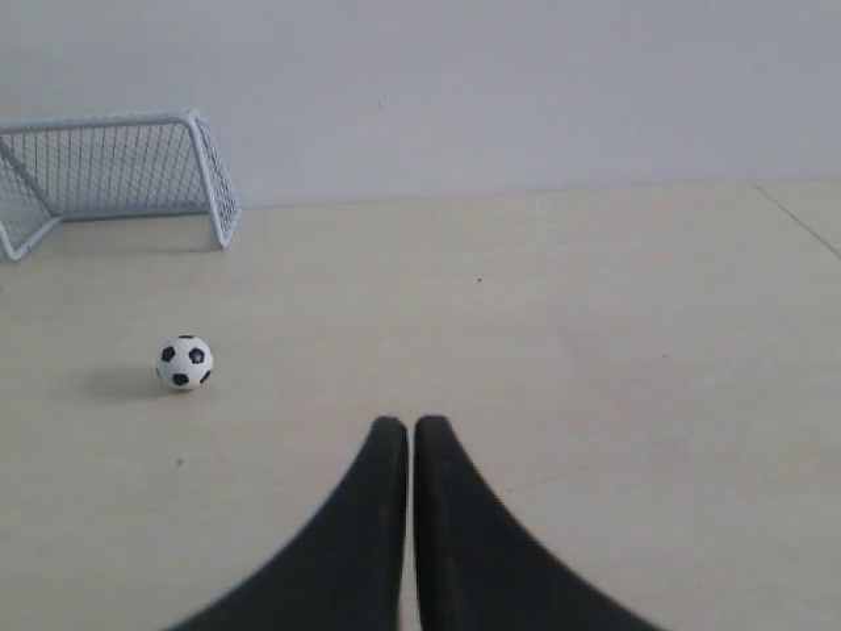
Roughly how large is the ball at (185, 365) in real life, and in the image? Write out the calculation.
True size ≈ 3.6 cm
Edge pixels: (185, 335), (185, 391)
Apparent size = 391 - 335 = 56 px
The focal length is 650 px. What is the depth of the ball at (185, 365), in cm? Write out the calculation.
Distance = focal length * true size / apparent size = 650 * 3.6 / 56 = 41.8 cm
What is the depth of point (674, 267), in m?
0.55
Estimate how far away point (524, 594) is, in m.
0.07
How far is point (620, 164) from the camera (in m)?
0.67
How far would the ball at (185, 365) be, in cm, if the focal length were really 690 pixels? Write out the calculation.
Distance = focal length * true size / apparent size = 690 * 3.6 / 56 = 44.4 cm
